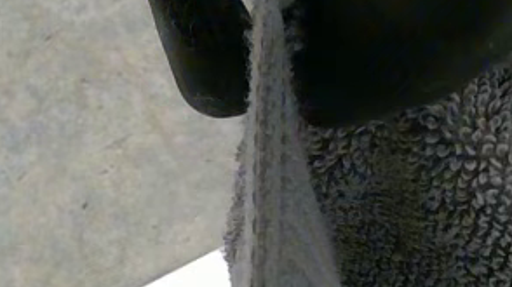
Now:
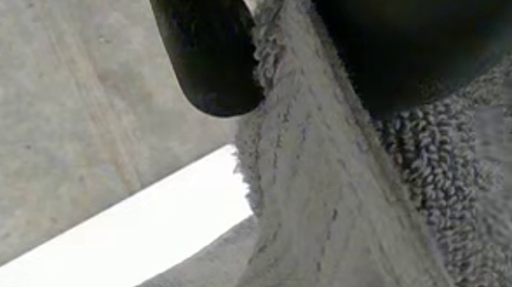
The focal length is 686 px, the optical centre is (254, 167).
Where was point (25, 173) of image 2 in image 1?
[204, 184]
